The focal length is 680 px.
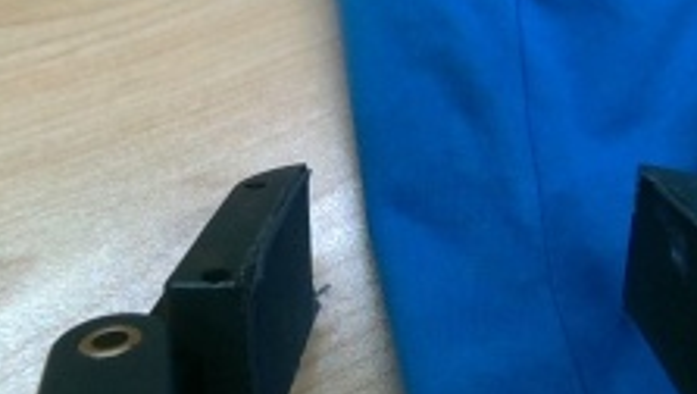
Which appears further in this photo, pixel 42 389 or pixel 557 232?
pixel 557 232

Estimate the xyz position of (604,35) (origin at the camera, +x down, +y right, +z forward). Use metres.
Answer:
(-0.026, 0.042, 0.107)

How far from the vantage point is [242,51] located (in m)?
0.13

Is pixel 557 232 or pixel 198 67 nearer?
pixel 557 232

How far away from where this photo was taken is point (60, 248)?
116mm

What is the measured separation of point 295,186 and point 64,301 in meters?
0.05

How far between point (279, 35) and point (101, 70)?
0.111ft

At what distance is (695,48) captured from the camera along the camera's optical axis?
109 mm

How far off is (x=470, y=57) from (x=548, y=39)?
0.01 metres

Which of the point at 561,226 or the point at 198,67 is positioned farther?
the point at 198,67

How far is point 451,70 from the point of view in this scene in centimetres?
11.2

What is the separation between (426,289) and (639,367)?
0.03 meters

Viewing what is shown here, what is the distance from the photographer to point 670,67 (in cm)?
10.5

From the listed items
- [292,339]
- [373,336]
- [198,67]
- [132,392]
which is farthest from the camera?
[198,67]

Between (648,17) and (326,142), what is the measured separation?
0.196 ft

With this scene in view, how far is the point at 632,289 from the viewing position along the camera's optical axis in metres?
0.09

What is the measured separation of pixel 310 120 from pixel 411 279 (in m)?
0.04

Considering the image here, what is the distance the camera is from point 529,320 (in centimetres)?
10.4

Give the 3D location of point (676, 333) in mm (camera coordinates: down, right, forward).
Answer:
(17, 40, 79)

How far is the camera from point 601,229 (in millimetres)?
97

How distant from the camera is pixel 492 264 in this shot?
108 mm

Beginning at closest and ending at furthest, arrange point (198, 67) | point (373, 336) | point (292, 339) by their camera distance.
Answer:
1. point (292, 339)
2. point (373, 336)
3. point (198, 67)

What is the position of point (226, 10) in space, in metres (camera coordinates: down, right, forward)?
(-0.037, -0.024, 0.138)
